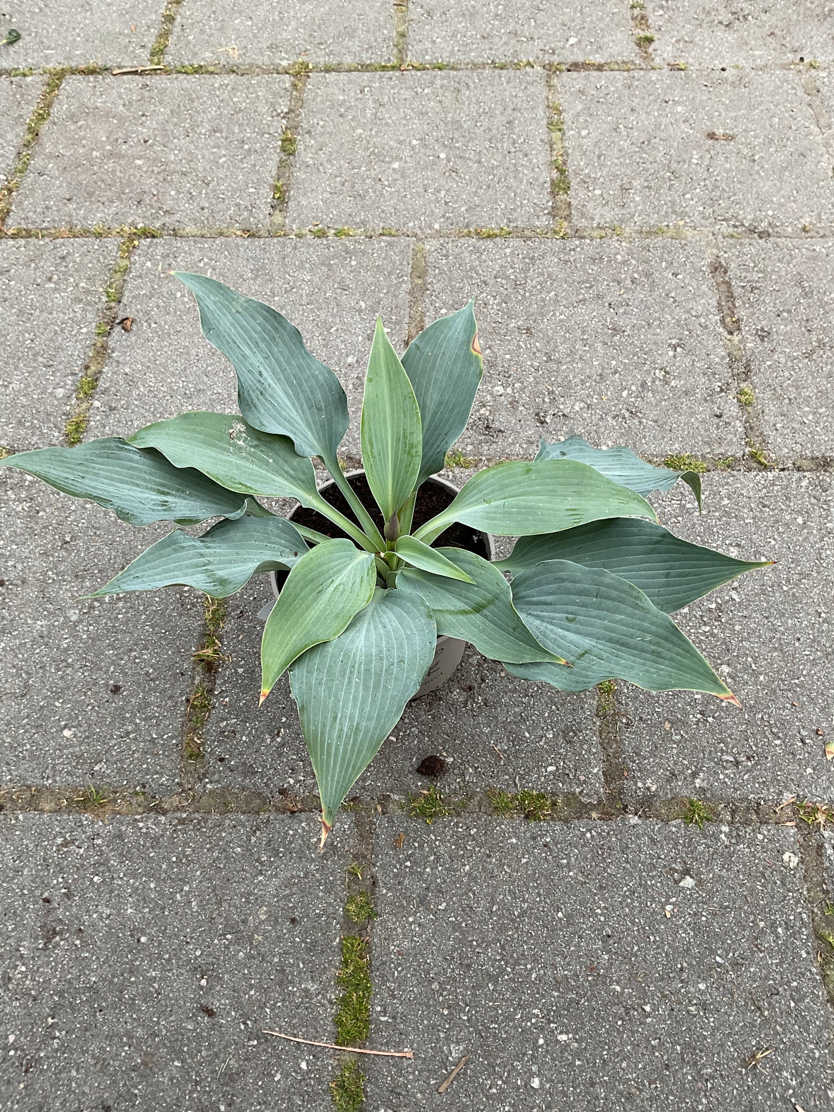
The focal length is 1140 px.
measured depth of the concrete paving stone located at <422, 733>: 618 millimeters
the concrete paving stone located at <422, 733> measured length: 208 millimeters
